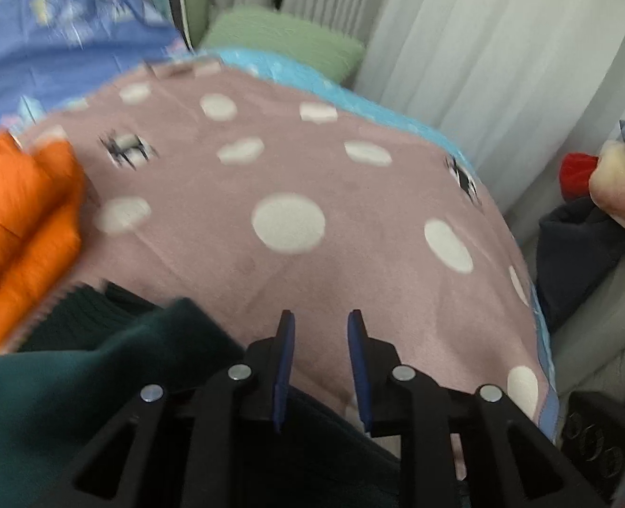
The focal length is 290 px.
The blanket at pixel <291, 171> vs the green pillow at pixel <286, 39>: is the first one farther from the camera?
No.
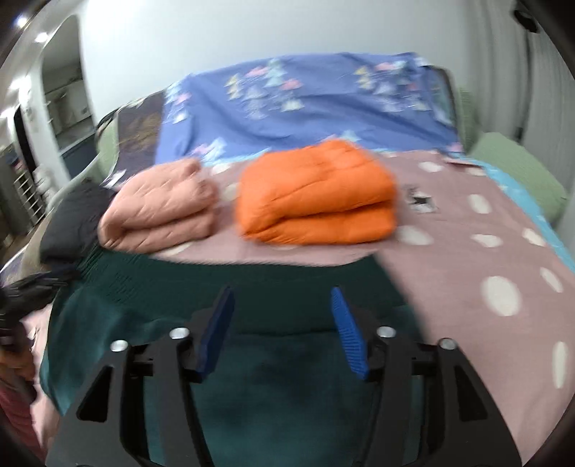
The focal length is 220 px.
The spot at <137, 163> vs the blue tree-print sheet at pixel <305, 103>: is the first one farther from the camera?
Yes.
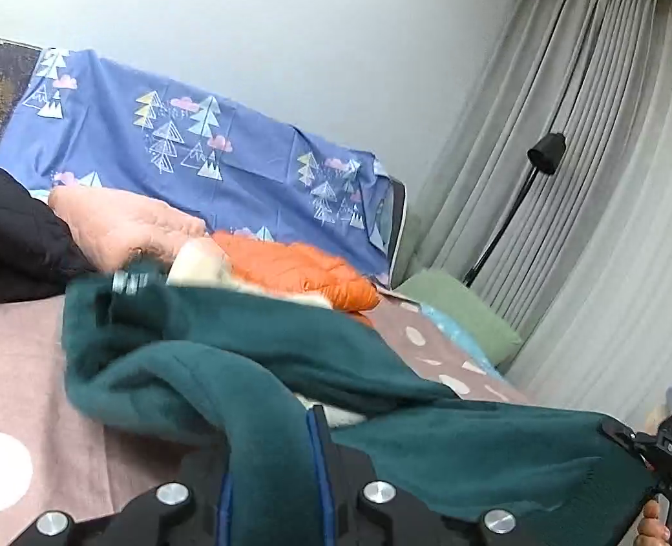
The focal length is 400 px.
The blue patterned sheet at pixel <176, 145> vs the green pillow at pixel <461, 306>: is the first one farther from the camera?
No.
